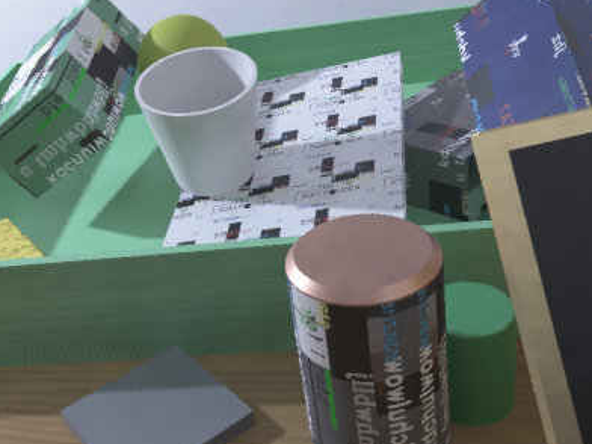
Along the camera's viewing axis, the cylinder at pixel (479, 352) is 38.3 centimeters out.
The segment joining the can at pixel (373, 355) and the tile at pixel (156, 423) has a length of 15.2 centimeters.
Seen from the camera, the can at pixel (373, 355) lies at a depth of 32.3 centimeters.
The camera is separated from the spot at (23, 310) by 46.4 centimeters.
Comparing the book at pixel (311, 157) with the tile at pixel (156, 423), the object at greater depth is the book.
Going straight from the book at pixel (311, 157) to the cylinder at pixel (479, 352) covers 22.2 centimeters.
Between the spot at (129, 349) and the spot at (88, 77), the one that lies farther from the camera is the spot at (88, 77).
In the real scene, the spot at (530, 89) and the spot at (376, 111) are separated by 13.1 centimeters, point to point.
